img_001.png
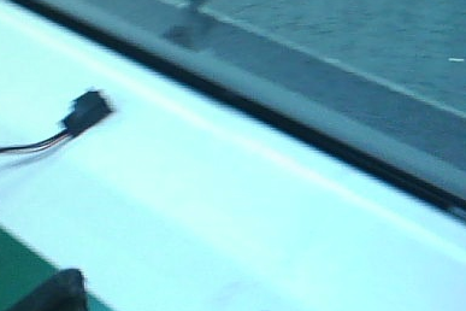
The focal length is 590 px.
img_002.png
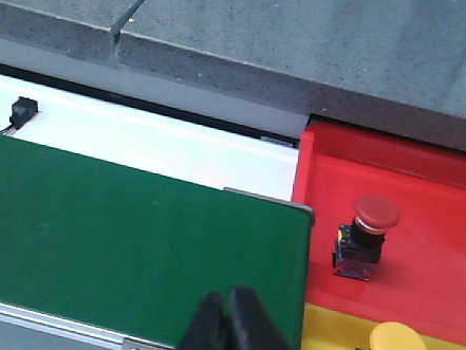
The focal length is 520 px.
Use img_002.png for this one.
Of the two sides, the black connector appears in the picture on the left.
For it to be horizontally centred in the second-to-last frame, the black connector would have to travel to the right.
